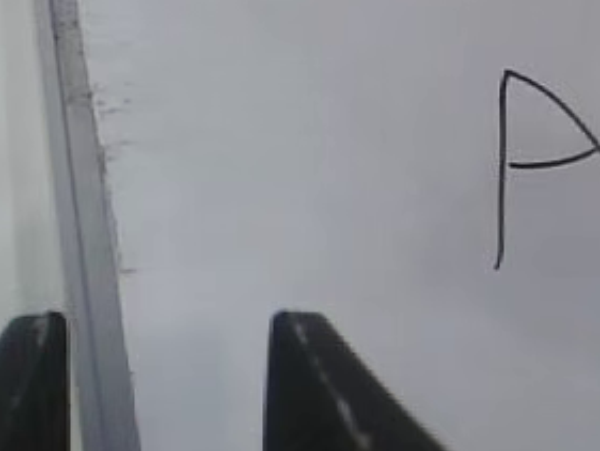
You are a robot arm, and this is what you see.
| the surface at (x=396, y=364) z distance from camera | 13.4 inches. |
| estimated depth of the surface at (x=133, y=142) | 14.8 inches. |
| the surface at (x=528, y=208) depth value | 14.9 inches. |
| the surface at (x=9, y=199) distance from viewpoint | 14.3 inches. |
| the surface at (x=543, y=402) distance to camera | 13.4 inches. |
